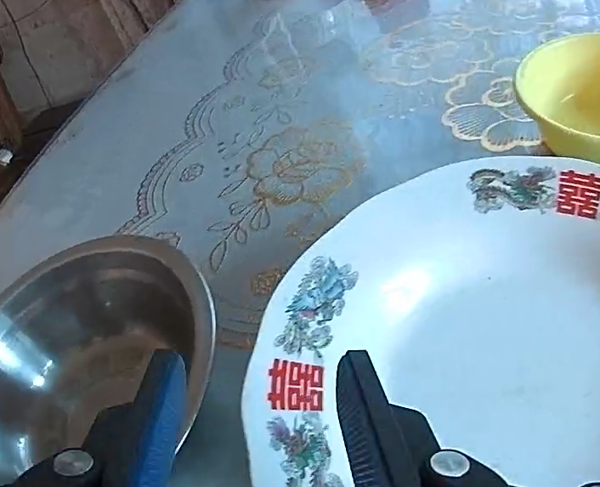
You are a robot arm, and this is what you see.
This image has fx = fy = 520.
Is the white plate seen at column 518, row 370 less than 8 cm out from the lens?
no

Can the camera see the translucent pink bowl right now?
no

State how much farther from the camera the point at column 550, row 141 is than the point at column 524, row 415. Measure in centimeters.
approx. 9.4 cm

